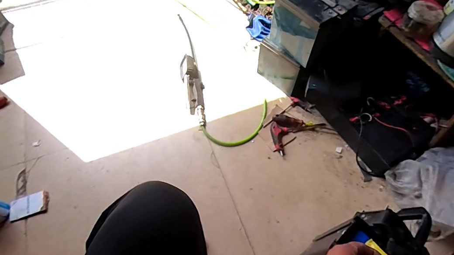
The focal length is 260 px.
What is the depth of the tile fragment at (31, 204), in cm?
78.6
